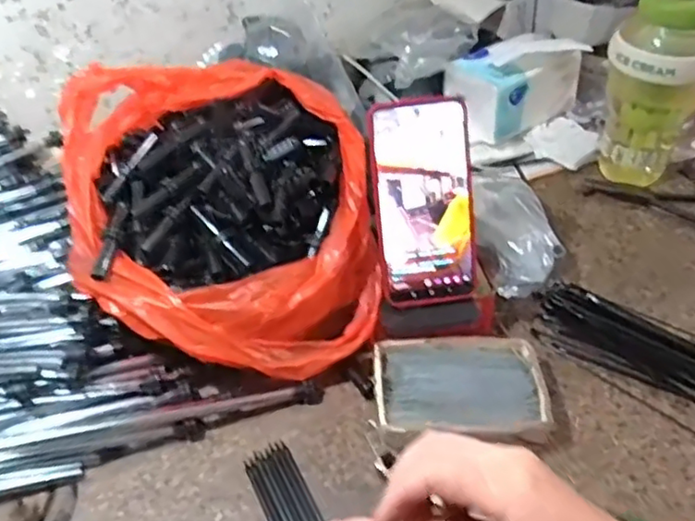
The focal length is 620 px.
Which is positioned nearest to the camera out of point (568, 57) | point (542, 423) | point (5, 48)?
point (542, 423)

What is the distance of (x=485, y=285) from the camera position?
553 millimetres

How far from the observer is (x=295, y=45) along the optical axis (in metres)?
0.70

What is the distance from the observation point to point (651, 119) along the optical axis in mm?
694

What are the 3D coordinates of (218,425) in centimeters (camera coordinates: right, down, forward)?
(-10.7, 13.6, 51.3)

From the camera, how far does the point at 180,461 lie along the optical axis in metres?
0.49

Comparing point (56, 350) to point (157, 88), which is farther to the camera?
point (157, 88)

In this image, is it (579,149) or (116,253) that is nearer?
(116,253)

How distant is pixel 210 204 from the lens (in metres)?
0.54

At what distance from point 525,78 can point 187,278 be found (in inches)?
18.05

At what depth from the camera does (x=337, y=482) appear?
0.47 meters

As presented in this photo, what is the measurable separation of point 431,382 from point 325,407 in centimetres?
9.0

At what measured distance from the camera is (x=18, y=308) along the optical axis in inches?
19.79

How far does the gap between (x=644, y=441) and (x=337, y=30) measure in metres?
0.62

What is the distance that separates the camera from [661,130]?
70.2 cm

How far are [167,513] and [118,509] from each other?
1.50 inches

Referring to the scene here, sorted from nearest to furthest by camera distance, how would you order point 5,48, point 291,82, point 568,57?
point 291,82
point 5,48
point 568,57

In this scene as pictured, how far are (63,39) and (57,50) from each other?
0.01 meters

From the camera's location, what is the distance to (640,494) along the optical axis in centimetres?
46.1

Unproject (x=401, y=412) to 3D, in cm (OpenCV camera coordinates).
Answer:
(4.2, 11.8, 48.4)

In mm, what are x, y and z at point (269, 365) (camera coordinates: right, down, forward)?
(-63, 85, 502)

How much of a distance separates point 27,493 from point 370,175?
364mm

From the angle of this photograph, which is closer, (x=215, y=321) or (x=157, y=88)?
(x=215, y=321)
